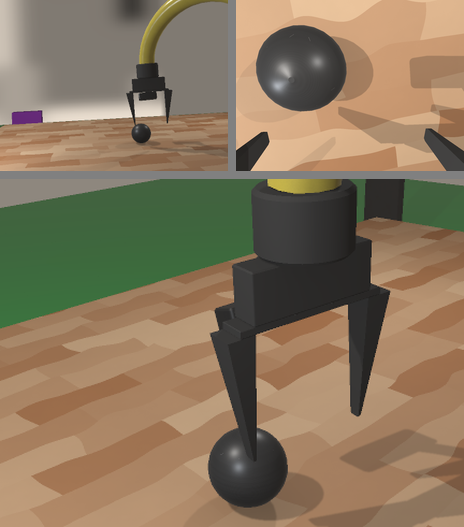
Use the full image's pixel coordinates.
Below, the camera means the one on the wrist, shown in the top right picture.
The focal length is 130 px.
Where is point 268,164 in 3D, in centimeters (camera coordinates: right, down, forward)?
(-10.9, 10.6, 18.0)

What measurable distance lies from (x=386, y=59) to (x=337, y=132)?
0.357ft

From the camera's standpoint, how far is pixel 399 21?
0.140m

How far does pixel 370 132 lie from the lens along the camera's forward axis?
0.578 feet

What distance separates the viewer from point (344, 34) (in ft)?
0.458

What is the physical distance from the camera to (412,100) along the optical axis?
167mm

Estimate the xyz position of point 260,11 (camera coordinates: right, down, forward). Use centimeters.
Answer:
(-8.6, -7.1, 12.9)

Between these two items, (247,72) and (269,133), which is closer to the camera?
(247,72)

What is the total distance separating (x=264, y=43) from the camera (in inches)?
3.51

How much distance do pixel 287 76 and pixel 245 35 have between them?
0.097m

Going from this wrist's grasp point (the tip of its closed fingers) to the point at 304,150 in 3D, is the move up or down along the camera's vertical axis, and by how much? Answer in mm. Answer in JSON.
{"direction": "down", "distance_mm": 53}

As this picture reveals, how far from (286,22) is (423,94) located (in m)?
0.173

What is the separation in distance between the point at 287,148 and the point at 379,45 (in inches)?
6.73

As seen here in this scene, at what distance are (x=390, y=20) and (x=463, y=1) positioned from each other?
0.077 meters

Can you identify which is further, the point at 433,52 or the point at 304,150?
the point at 304,150

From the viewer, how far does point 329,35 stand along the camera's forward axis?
0.456 feet

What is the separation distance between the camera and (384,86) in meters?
0.159

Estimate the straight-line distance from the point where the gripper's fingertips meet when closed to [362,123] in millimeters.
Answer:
84

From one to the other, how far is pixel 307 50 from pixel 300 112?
102 mm

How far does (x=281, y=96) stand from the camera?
0.086 meters

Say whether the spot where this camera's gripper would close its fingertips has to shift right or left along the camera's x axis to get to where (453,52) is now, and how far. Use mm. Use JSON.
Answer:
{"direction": "right", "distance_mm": 119}

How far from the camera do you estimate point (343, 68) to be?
0.332ft

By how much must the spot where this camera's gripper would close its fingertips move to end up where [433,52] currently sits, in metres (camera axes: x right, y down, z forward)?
(0.095, -0.070, 0.061)

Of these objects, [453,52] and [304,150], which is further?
[304,150]

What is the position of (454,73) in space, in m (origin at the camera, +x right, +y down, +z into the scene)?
(0.125, -0.015, 0.160)
